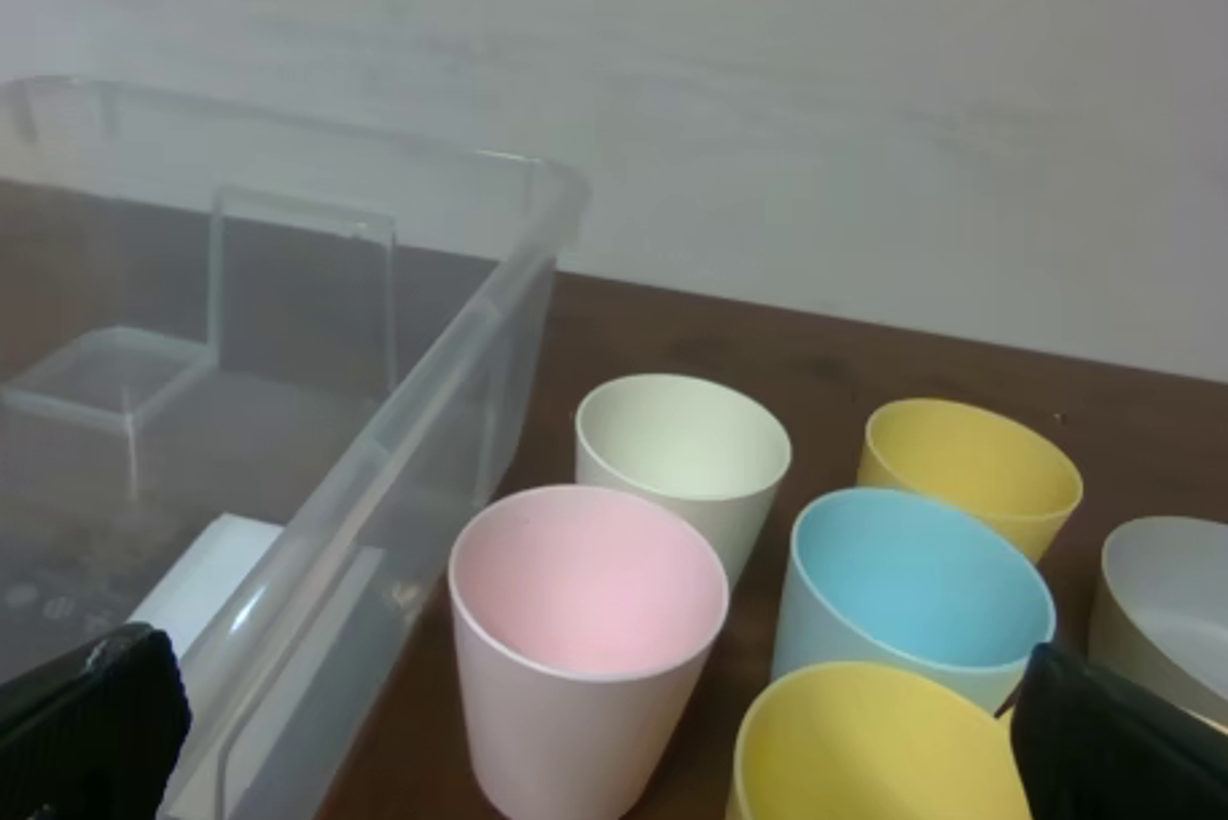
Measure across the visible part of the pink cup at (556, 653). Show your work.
Physical size ~ 9.9 cm
Edges: (490, 798), (629, 496)
Size in the image = sqrt((629 - 490)**2 + (798 - 496)**2) = 332 px
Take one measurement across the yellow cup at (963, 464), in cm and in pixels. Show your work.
Physical size ~ 7.8 cm
Edges: (868, 422), (1069, 511)
Size in the image = sqrt((1069 - 868)**2 + (511 - 422)**2) = 220 px
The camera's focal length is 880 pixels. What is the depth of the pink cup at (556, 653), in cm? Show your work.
Depth = focal length * physical size / size in the image = 880 * 9.9 / 332 = 26.2 cm
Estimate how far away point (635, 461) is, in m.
0.347
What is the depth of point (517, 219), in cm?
39.1
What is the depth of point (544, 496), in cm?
26.7
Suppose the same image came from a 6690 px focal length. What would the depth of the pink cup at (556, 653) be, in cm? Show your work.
Depth = focal length * physical size / size in the image = 6690 * 9.9 / 332 = 199.5 cm
